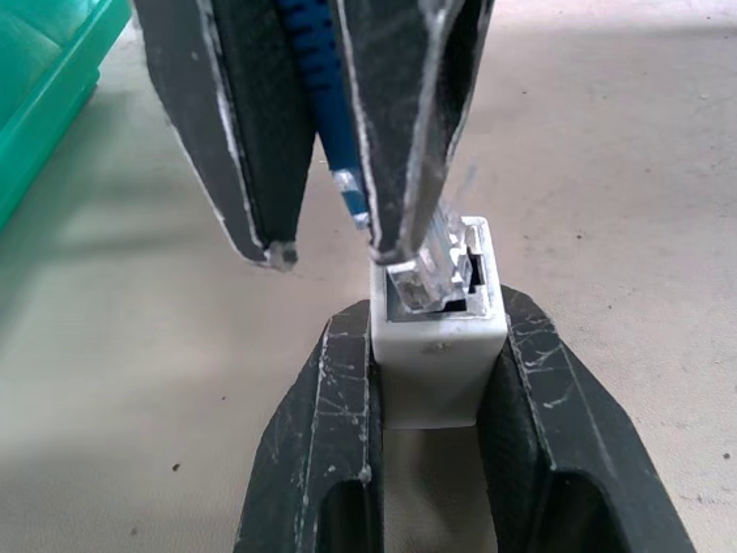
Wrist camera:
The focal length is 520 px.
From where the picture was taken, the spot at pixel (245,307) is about 4.3 in away.
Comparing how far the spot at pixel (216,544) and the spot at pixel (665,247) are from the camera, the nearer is the spot at pixel (216,544).
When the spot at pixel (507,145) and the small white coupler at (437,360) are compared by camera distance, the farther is the spot at pixel (507,145).
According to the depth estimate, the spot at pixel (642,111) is 5.2 in from the camera.
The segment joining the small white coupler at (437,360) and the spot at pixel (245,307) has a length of 2.0 in.
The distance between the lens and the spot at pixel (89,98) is 6.4 in.
